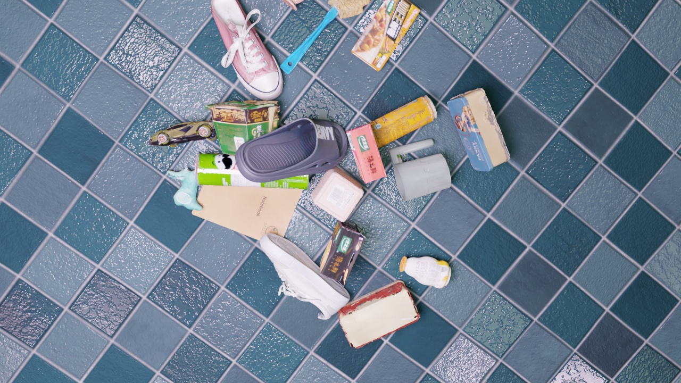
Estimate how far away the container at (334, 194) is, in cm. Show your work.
Edges: (350, 175), (325, 211)
Actual span across the line of sight ≈ 9.3 cm
Span in pixels = √((350 - 325)² + (211 - 175)²) = 44 px
Focal length ≈ 490 px
Distance from the camera = focal length × actual span / span in pixels = 490 × 9.3 / 44 = 103.6 cm
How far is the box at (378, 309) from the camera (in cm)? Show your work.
Edges: (342, 330), (413, 298)
Actual span across the line of sight ≈ 17.2 cm
Span in pixels = √((413 - 342)² + (330 - 298)²) = 78 px
Distance from the camera = focal length × actual span / span in pixels = 490 × 17.2 / 78 = 108.1 cm
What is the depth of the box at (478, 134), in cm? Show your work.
Edges: (462, 93), (492, 169)
Actual span across the line of sight ≈ 17.4 cm
Span in pixels = √((492 - 462)² + (169 - 93)²) = 82 px
Distance from the camera = focal length × actual span / span in pixels = 490 × 17.4 / 82 = 104.0 cm
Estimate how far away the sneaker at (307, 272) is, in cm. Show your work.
Edges: (259, 240), (339, 310)
Actual span across the line of sight ≈ 23.3 cm
Span in pixels = √((339 - 259)² + (310 - 240)²) = 106 px
Distance from the camera = focal length × actual span / span in pixels = 490 × 23.3 / 106 = 107.7 cm
